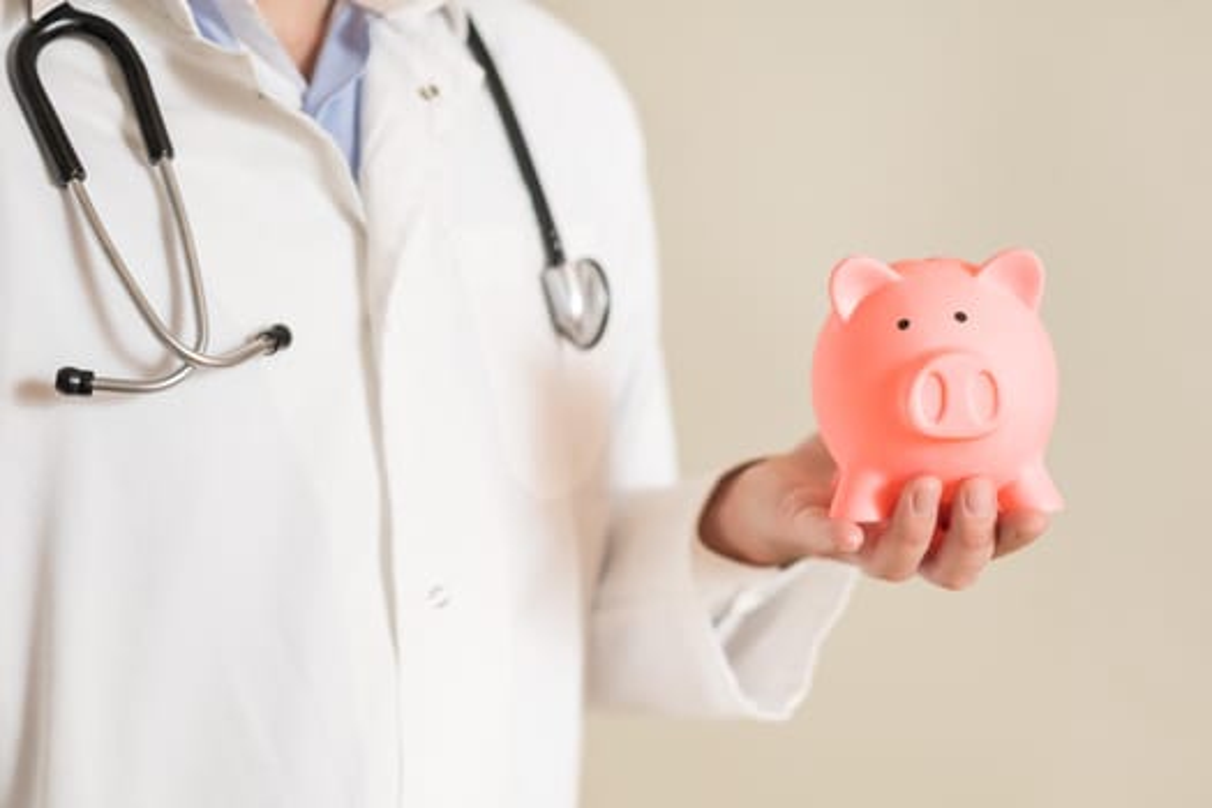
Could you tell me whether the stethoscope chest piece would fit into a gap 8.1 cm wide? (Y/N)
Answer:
Y
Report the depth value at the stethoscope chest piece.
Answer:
About 122.4 cm
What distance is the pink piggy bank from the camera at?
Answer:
About 101.3 cm
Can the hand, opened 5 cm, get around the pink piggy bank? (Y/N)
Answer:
N
